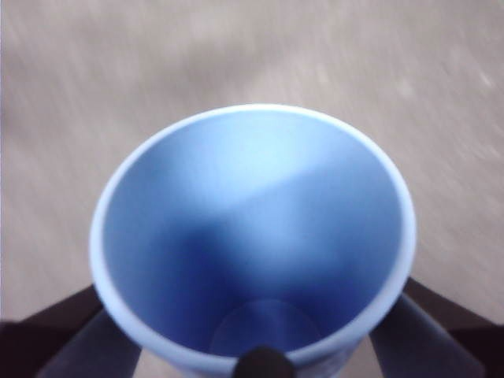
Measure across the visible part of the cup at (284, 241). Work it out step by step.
Real size: about 7.0 cm
Edge pixels: (90, 241), (414, 241)
Size in the image = 414 - 90 = 324 px
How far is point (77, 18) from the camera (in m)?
0.29
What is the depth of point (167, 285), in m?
0.11
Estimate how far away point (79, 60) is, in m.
0.27
